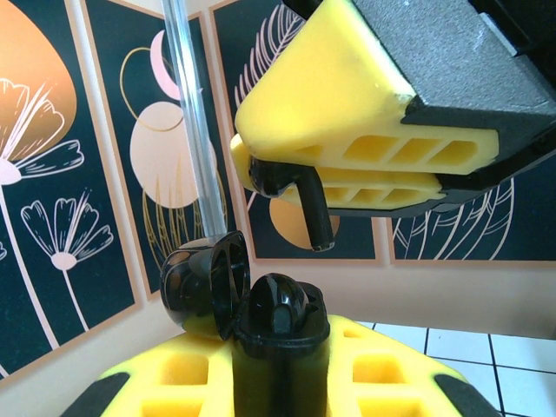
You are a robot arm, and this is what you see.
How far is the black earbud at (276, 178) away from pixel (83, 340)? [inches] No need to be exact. about 26 in
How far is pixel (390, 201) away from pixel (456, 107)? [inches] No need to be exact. about 2 in
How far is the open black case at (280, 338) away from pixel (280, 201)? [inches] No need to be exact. about 30 in
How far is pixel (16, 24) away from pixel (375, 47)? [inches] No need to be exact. about 27 in
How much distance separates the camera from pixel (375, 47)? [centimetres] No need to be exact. about 7 cm
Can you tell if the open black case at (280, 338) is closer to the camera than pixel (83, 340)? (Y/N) Y
